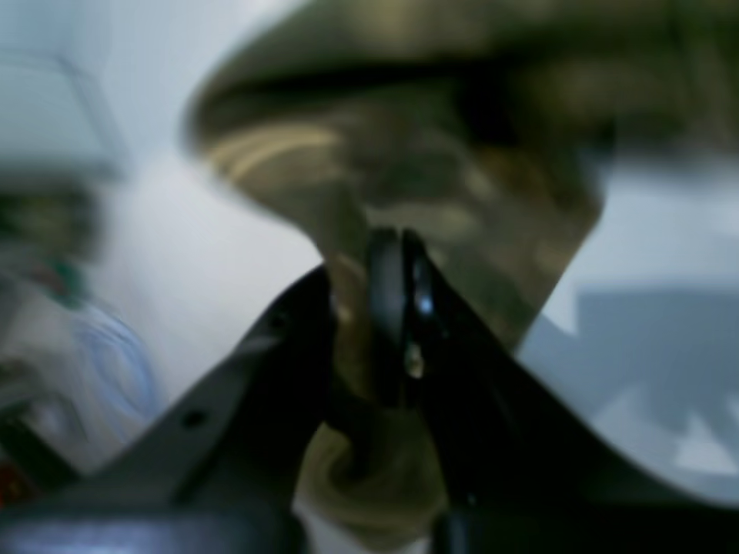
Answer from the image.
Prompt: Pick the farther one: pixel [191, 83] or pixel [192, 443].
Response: pixel [191, 83]

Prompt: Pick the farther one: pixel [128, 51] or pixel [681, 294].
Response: pixel [128, 51]

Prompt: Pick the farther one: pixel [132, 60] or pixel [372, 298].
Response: pixel [132, 60]

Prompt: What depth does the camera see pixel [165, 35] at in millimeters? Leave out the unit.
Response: 239

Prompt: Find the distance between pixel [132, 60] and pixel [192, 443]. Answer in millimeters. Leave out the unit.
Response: 297

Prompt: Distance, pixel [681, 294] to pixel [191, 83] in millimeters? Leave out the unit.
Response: 247

